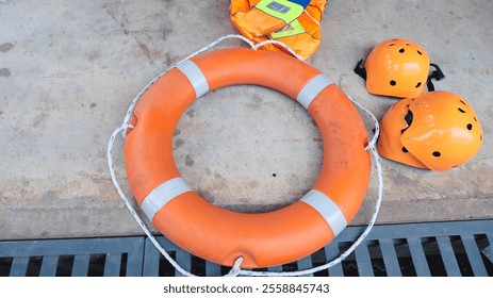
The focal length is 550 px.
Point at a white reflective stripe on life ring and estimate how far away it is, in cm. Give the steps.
Pixel: (163, 196)
Opposite edges: (143, 210), (184, 181)
Span in pixels = √((184 − 143)² + (210 − 181)²) = 50 px
Actual span ≈ 14.6 cm
Depth = focal length × actual span ÷ span in pixels = 550 × 14.6 ÷ 50 = 160.6 cm
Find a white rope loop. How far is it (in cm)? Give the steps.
Pixel: (239, 260)
Opposite edges: (111, 136), (377, 213)
Span in pixels = √((377 − 111)² + (213 − 136)²) = 277 px
Actual span ≈ 77.7 cm
Depth = focal length × actual span ÷ span in pixels = 550 × 77.7 ÷ 277 = 154.3 cm
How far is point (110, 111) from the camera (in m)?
1.869
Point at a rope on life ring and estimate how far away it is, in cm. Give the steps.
Pixel: (232, 226)
Opposite edges: (111, 141), (381, 187)
Span in pixels = √((381 − 111)² + (187 − 141)²) = 274 px
Actual span ≈ 81.9 cm
Depth = focal length × actual span ÷ span in pixels = 550 × 81.9 ÷ 274 = 164.4 cm
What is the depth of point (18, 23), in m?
2.054
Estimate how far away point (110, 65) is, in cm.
197.8
